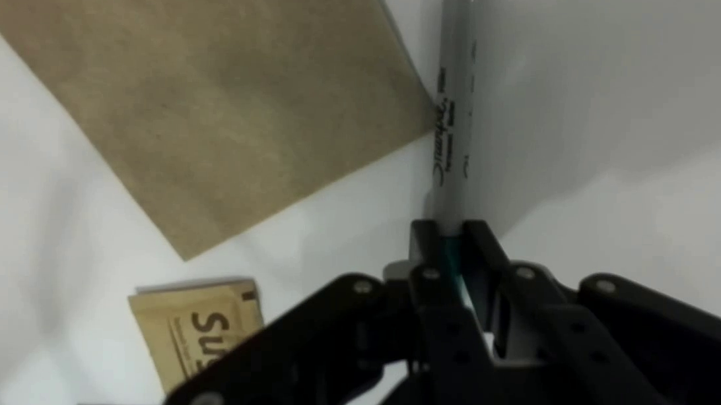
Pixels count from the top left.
lens-to-surface at x=503, y=83 distance (cm): 16.1
lens-to-surface at x=72, y=323 distance (cm): 19.0
lens-to-surface at x=102, y=380 distance (cm): 19.8
lens-to-surface at x=658, y=268 distance (cm): 18.3
lens-to-surface at x=197, y=225 distance (cm): 17.5
